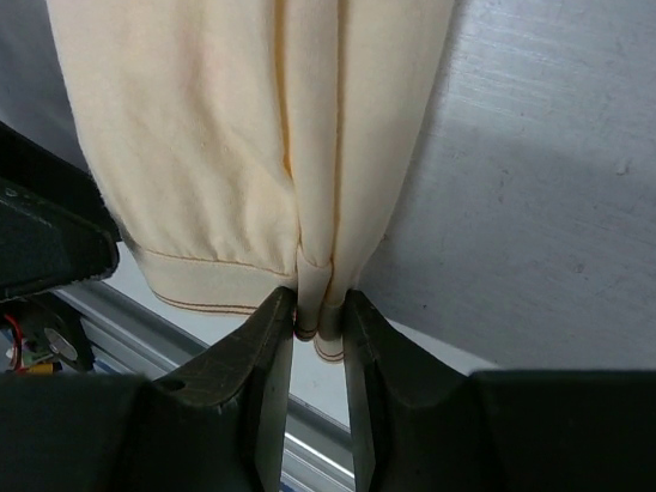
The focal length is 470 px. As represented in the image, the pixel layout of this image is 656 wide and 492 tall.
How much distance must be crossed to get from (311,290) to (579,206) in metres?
0.072

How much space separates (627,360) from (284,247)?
0.301 ft

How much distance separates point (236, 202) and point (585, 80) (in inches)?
3.58

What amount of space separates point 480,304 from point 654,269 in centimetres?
4.1

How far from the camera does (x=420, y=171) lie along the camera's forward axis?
0.114 meters

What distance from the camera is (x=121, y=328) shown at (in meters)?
0.269

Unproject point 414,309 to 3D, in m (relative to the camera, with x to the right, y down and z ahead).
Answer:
(0.026, 0.019, 0.141)

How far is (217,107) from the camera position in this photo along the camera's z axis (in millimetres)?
118

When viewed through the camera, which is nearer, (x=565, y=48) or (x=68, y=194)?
(x=565, y=48)

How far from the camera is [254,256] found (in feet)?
0.478

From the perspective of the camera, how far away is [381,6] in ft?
0.299

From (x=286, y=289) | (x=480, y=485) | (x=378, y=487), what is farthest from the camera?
(x=286, y=289)

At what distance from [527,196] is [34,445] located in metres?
0.100

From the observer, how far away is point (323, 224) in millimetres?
122

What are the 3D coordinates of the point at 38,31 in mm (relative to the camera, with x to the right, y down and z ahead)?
(-101, -75, 158)

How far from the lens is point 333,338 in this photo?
0.500 ft

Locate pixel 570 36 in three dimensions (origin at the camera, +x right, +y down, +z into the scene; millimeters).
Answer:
(43, -37, 83)

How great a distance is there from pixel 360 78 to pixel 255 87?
0.025m

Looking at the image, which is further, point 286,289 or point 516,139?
point 286,289

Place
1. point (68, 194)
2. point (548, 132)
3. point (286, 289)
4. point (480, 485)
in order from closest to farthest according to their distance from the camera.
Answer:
1. point (480, 485)
2. point (548, 132)
3. point (286, 289)
4. point (68, 194)

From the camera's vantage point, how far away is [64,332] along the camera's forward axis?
29.5cm

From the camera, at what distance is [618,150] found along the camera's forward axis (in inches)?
3.52

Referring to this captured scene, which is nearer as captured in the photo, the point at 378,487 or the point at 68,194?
the point at 378,487
